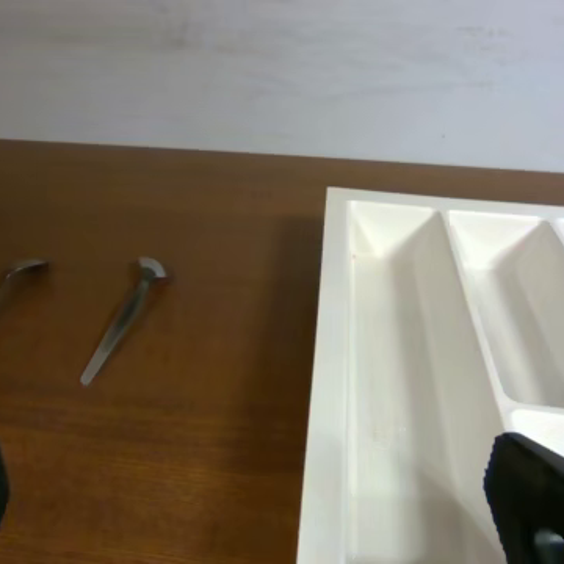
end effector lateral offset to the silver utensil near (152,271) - left: 8.0 centimeters
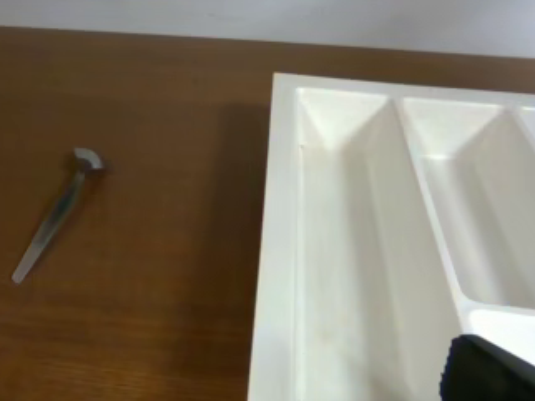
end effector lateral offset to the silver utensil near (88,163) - left: 8.0 centimeters
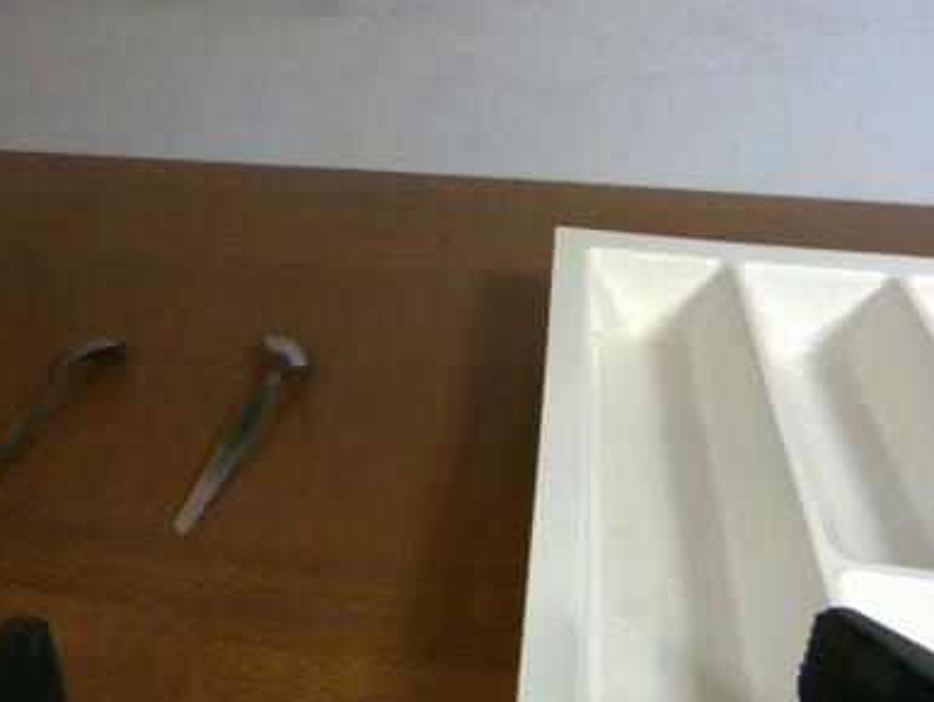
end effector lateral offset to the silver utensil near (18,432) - left: 19.6 centimeters
